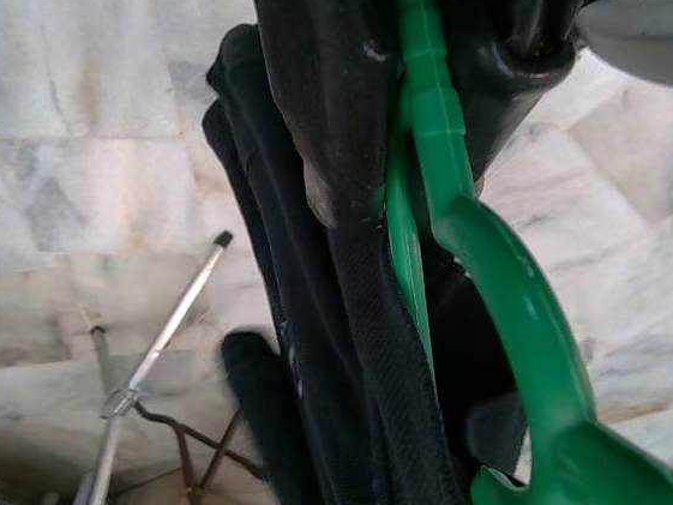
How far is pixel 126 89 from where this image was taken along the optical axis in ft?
2.58

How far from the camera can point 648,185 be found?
37.21 inches

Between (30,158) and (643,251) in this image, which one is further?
(643,251)

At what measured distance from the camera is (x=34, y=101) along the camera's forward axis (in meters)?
0.80

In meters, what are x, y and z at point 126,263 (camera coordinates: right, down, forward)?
(-0.451, 0.023, 1.016)

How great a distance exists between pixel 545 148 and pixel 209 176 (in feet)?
2.08

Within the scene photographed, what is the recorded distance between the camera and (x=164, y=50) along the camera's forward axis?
751mm

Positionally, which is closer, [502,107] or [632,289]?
[502,107]

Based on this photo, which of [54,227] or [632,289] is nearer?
[54,227]

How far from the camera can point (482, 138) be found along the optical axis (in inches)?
2.71

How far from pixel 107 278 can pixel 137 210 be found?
0.21 m

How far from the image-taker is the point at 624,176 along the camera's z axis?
0.93m

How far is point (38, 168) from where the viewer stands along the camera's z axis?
0.87 m

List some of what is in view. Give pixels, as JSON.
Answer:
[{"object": "green hanger", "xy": [436, 138]}]

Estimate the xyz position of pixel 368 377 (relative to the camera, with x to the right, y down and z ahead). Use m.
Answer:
(0.006, 0.021, 0.081)

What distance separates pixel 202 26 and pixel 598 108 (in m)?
0.69

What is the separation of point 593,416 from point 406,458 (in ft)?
0.09

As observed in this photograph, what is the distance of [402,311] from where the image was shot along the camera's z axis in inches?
2.99
